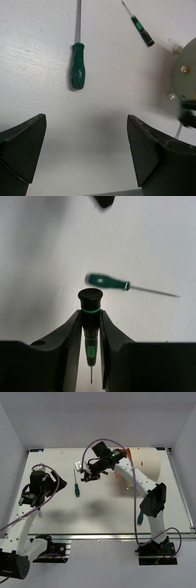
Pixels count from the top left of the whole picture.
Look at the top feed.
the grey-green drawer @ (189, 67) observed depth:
460 millimetres
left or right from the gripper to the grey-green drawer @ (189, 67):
Right
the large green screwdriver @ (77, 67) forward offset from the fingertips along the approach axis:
179 millimetres
